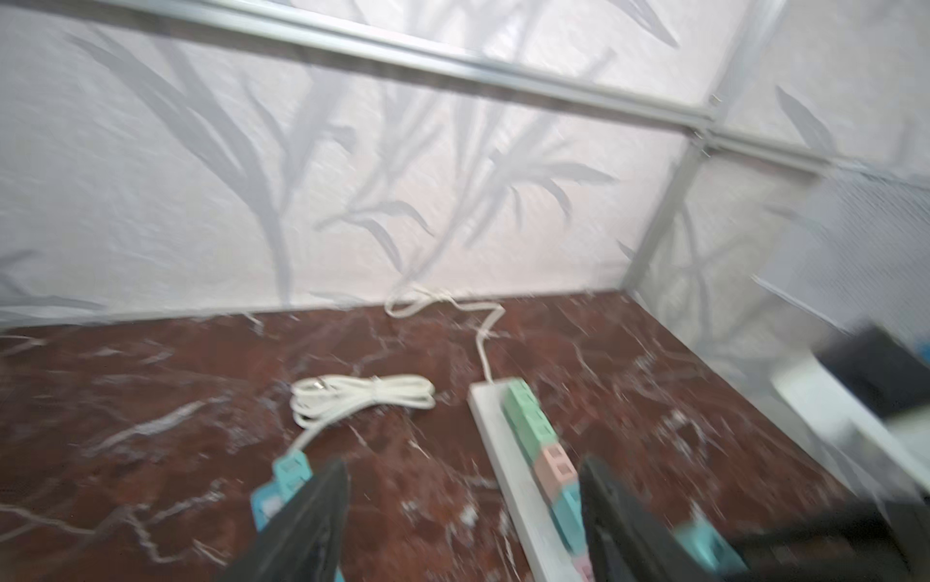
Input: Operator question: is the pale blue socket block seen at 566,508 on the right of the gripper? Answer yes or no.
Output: Yes.
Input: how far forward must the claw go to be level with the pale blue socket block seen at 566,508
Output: 0.133 meters.
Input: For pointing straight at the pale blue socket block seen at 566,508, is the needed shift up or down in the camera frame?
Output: Down.
